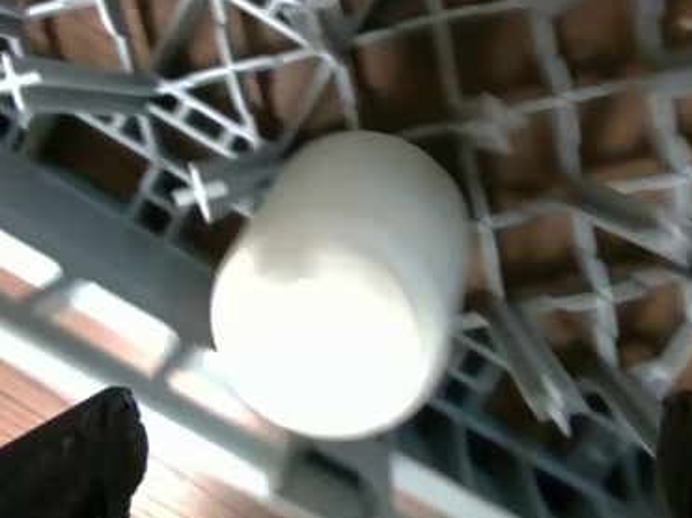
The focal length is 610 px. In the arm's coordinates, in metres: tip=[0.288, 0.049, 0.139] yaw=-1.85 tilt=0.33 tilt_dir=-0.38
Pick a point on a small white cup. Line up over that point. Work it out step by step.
Small white cup: at (342, 286)
Where the gripper would land: (381, 331)
Offset right in the picture ≈ -0.008 m
Offset up in the picture ≈ 0.011 m
Picture right, in the arm's axes = (cos(yaw), sin(yaw)) = (cos(-1.85), sin(-1.85)) = (-0.276, -0.961)
Picture up, in the arm's axes = (-sin(yaw), cos(yaw)) = (0.961, -0.276)
Move = offset right * picture right + offset up * picture up = -0.008 * (-0.276, -0.961) + 0.011 * (0.961, -0.276) = (0.013, 0.005) m
Target = tip + move = (0.288, 0.049) + (0.013, 0.005) = (0.301, 0.054) m
Distance to move = sqrt(0.013^2 + 0.005^2) = 0.014 m
Already lined up (within 0.02 m)? 0.014 < 0.02, so yes
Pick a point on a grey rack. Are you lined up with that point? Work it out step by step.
Grey rack: at (668, 81)
Where the gripper would land: (381, 331)
Offset right in the picture ≈ 0.107 m
Offset up in the picture ≈ 0.065 m
Picture right, in the arm's axes = (cos(yaw), sin(yaw)) = (cos(-1.85), sin(-1.85)) = (-0.276, -0.961)
Picture up, in the arm's axes = (-sin(yaw), cos(yaw)) = (0.961, -0.276)
Move = offset right * picture right + offset up * picture up = 0.107 * (-0.276, -0.961) + 0.065 * (0.961, -0.276) = (0.033, -0.121) m
Target = tip + move = (0.288, 0.049) + (0.033, -0.121) = (0.321, -0.072) m
Distance to move = sqrt(0.033^2 + (-0.121)^2) = 0.125 m
Lined up (within 0.02 m)? 0.125 >= 0.02, so no
